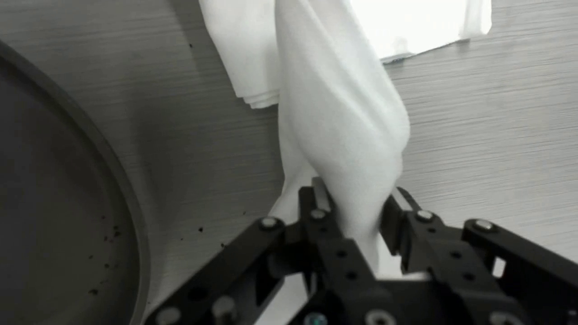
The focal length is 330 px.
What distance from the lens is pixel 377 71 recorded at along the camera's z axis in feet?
0.471

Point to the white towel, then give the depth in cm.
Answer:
(338, 118), 14.1 cm

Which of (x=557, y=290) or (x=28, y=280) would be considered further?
(x=28, y=280)

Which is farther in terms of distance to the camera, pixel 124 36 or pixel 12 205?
pixel 12 205

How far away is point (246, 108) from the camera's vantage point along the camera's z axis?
24.6 centimetres

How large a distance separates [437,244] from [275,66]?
0.157m

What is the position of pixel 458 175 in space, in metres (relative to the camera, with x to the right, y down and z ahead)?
(0.145, 0.010, 0.287)

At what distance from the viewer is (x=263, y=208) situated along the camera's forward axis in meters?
0.275

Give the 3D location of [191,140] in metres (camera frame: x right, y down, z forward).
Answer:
(-0.075, -0.018, 0.249)

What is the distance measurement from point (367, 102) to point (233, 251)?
8.3cm

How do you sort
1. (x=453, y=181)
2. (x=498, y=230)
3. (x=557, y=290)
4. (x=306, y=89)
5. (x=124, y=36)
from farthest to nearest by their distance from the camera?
1. (x=453, y=181)
2. (x=124, y=36)
3. (x=306, y=89)
4. (x=498, y=230)
5. (x=557, y=290)

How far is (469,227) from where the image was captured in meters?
0.122

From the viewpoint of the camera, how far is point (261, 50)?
216 mm

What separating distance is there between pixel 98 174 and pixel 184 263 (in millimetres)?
102

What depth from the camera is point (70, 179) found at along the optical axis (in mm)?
242

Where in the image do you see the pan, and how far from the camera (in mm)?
(54,180), 241 mm

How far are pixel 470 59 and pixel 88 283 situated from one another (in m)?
0.350

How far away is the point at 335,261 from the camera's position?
0.309ft

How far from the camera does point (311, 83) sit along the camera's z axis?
0.141 m
